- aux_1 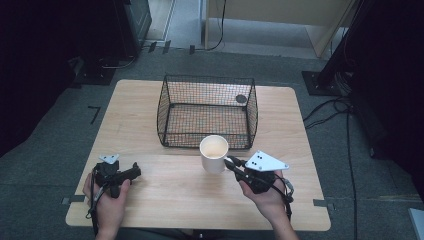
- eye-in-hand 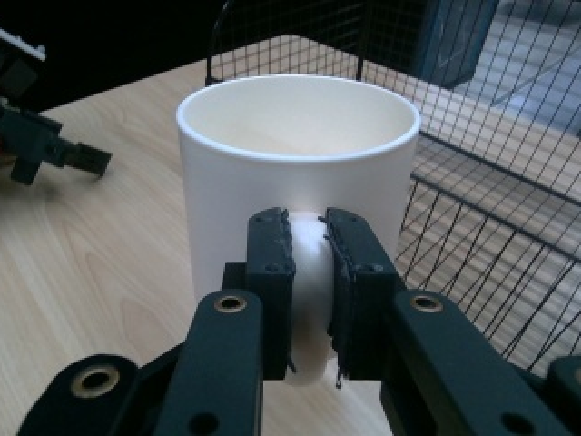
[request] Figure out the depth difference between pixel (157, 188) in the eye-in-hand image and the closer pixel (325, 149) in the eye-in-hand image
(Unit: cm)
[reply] 18.7 centimetres
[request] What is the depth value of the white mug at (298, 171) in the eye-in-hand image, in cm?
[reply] 9.3 centimetres
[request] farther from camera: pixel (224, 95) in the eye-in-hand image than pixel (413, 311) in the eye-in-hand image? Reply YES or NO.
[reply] YES
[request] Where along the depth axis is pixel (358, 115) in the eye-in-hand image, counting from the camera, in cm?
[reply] 16.5 centimetres
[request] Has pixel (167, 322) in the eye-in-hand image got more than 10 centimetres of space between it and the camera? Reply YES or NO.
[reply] YES
